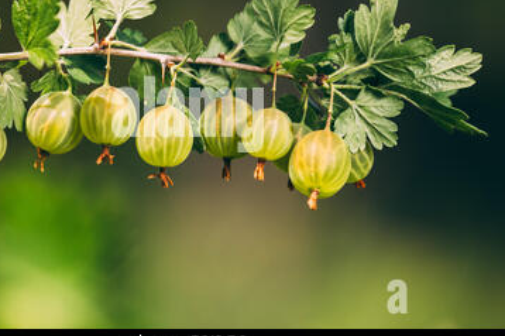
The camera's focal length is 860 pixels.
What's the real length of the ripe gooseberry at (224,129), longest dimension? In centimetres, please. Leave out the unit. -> 2.5
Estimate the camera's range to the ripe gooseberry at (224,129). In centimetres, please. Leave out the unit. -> 24.7
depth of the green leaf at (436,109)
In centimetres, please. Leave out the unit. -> 24.7
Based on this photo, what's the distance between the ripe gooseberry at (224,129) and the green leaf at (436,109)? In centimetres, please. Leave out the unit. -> 6.1
